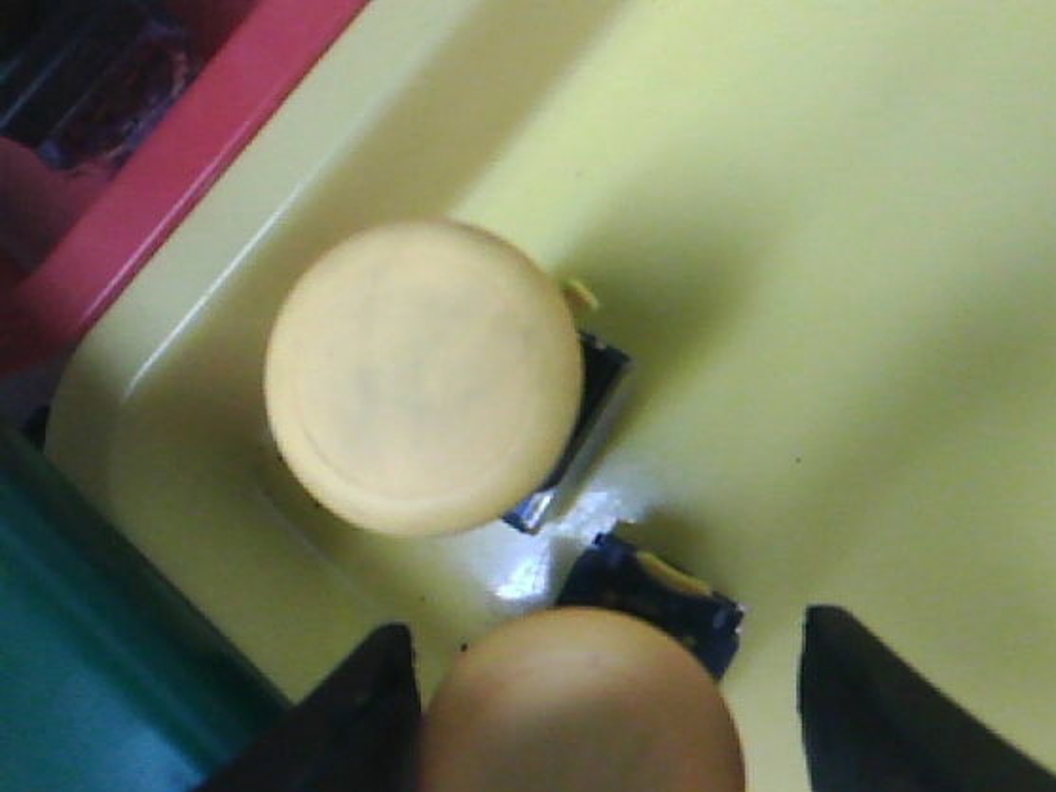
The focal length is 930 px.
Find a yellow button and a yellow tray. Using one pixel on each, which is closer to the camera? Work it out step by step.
Yellow button: at (423, 360), depth: about 11.4 cm
Yellow tray: at (892, 241), depth: about 18.1 cm
Compare the depths: 11.4 < 18.1
Answer: yellow button
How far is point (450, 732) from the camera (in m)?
0.109
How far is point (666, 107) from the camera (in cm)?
18.7
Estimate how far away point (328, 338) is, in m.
0.115
